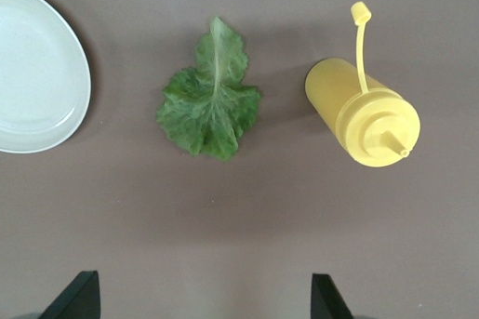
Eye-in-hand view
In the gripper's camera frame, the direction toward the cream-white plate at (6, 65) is up.
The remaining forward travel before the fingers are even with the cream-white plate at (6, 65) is 27.3 cm.
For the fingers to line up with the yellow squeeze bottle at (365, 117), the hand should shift 11.8 cm right.
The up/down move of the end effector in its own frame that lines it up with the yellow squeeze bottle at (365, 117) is 7.2 cm up.
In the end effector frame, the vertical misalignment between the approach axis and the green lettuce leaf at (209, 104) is 8.4 cm up.
